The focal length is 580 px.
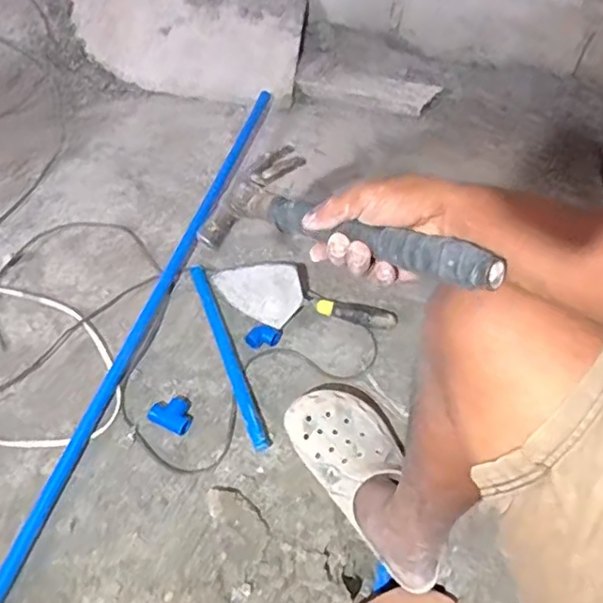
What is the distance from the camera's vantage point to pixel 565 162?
46.75 inches

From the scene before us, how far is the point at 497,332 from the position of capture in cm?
41.7

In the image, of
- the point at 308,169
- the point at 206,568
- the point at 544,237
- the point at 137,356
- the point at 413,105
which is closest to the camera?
the point at 544,237

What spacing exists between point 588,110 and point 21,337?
1247 millimetres

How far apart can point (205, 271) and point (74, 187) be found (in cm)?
33.6

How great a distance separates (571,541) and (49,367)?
737 mm

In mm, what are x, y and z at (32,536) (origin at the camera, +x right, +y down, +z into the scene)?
(-335, 293, 722)

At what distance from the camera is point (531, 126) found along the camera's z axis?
1247 mm

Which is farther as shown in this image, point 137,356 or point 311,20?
point 311,20

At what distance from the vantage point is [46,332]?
2.966ft

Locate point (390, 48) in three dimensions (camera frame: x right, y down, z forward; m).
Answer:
(0.204, -0.583, 1.336)

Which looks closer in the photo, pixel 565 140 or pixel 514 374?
pixel 514 374

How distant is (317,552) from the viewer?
2.402 ft

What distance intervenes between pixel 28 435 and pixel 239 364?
1.014 feet

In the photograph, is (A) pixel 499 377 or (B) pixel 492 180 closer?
(A) pixel 499 377

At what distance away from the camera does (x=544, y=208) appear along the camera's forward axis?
0.400 meters

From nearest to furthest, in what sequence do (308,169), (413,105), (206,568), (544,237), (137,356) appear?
(544,237)
(206,568)
(137,356)
(308,169)
(413,105)

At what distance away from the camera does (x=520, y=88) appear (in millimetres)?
1286

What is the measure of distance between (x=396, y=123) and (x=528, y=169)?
0.291 meters

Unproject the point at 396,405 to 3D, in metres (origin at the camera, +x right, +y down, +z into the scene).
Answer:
(0.145, 0.157, 0.880)

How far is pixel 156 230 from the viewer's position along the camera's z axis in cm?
104.2

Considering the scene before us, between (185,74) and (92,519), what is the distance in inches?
36.56

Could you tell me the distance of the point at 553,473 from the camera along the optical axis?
403mm
